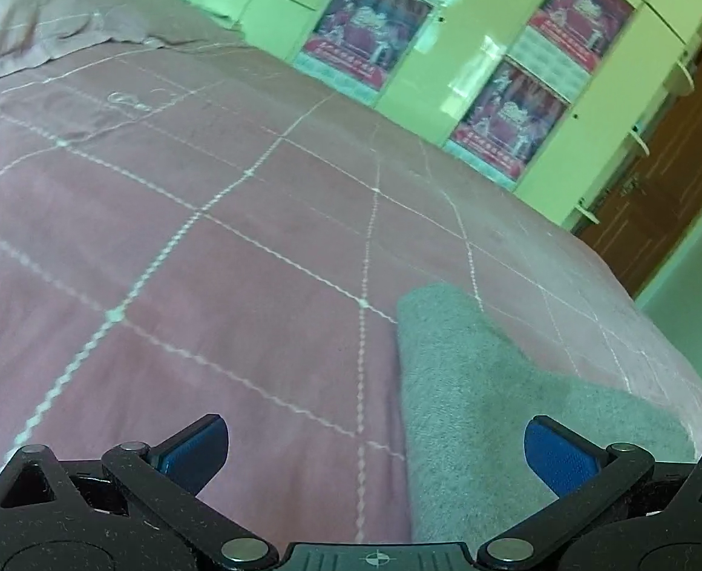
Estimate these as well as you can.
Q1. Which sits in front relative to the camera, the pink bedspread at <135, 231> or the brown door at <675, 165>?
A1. The pink bedspread.

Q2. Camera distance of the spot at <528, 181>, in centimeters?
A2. Roughly 200.5 centimeters.

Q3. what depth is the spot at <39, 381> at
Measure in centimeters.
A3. Roughly 16.2 centimeters.

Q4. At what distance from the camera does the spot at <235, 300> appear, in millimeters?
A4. Roughly 285 millimeters.

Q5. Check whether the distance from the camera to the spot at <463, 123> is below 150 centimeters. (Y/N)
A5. N.

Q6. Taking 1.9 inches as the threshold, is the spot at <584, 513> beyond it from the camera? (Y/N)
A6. Y.

